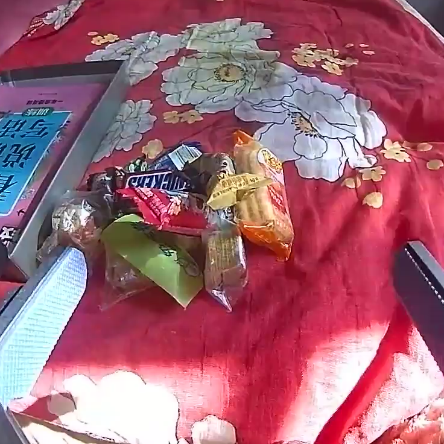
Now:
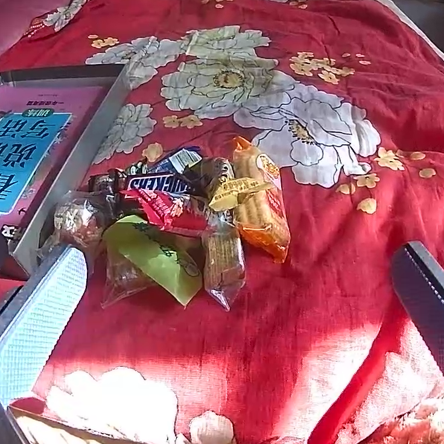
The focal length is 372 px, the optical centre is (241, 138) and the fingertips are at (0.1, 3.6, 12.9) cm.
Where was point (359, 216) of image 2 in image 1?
[364, 211]
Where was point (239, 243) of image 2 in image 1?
[240, 241]
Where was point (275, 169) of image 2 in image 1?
[278, 164]
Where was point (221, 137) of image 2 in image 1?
[221, 132]
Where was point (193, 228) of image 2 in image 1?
[192, 227]
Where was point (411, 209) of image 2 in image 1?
[418, 203]
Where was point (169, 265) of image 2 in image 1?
[169, 265]
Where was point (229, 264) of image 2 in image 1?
[230, 264]
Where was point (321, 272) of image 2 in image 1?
[325, 270]
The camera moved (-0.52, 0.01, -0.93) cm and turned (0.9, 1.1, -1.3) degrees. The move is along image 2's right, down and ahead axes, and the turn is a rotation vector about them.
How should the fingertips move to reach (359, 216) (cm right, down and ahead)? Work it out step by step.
Match in image 1: (364, 211)
Lens distortion: small
With the camera's turn undone = (364, 211) rotated by (-0.9, -1.1, 1.3) degrees = (355, 219)
Parallax in x = 355 − 359 = -4 px, too small to triangulate
Depth ≈ 27.3 cm
Right of the camera ≈ 9.1 cm
Down from the camera ≈ 6.1 cm
From the fingertips = (right, down, depth) − fingertips = (9.1, 6.1, 27.3) − (0.1, 3.6, 12.9) = (9.0, 2.5, 14.4) cm
Would closing now pinch that exact spot? no
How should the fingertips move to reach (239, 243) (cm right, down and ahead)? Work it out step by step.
Match in image 1: (240, 241)
Lens distortion: small
With the camera's turn undone = (240, 241) rotated by (-0.9, -1.1, 1.3) degrees = (230, 247)
Parallax in x = 230 − 239 = -9 px, too small to triangulate
Depth ≈ 23.8 cm
Right of the camera ≈ -0.1 cm
Down from the camera ≈ 6.9 cm
From the fingertips = (right, down, depth) − fingertips = (-0.1, 6.9, 23.8) − (0.1, 3.6, 12.9) = (-0.2, 3.3, 10.9) cm
Would closing now pinch that exact spot? no
